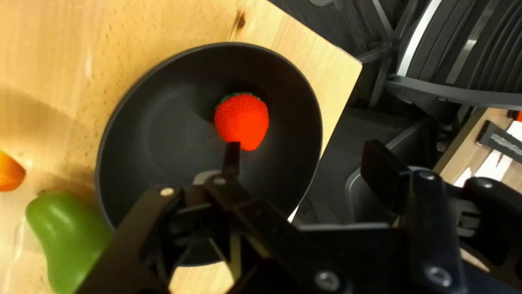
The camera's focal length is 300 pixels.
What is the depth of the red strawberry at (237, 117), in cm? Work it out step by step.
Physical span ≈ 4.5 cm
Opposite edges: (216, 107), (267, 131)
Span in pixels = √((267 − 216)² + (131 − 107)²) = 56 px
Depth = focal length × physical span ÷ span in pixels = 300 × 4.5 ÷ 56 = 24.1 cm
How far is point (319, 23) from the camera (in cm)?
134.0
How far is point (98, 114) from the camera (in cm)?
21.7
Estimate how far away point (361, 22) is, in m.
1.441
